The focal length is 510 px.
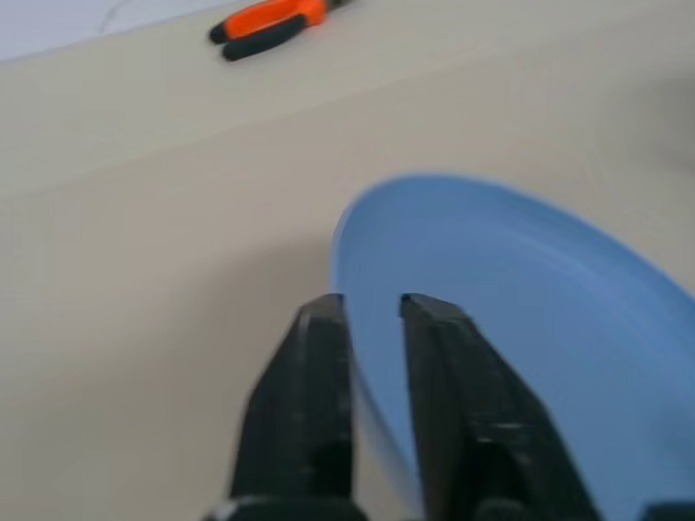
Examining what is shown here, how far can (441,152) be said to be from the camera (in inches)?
13.19

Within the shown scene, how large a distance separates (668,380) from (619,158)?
0.166 metres

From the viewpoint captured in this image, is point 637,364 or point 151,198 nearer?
point 637,364

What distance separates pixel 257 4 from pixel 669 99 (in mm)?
327

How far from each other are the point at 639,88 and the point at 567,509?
38.3 cm

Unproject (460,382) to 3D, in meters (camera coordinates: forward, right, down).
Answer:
(0.072, 0.016, 0.017)

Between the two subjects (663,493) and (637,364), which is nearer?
(663,493)

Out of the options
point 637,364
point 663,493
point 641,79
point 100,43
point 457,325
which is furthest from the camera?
point 100,43

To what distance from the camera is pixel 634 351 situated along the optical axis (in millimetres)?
217

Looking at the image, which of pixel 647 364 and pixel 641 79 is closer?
pixel 647 364

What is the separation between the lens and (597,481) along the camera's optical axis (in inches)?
6.79

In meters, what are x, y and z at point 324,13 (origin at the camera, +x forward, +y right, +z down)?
(0.438, -0.020, -0.213)

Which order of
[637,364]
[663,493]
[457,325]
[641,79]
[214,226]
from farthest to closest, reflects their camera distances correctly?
[641,79]
[214,226]
[637,364]
[663,493]
[457,325]

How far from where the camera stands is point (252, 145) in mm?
351

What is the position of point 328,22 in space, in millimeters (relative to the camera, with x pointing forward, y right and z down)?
(438, -16, -205)

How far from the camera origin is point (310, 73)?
39.7cm

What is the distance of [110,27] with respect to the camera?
453 mm

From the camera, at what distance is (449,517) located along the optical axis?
70mm

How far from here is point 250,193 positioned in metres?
0.323

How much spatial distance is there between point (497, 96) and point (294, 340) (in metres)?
0.334

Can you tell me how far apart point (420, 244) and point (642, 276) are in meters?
0.111

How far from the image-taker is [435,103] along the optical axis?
366 millimetres

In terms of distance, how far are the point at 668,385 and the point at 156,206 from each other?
289mm
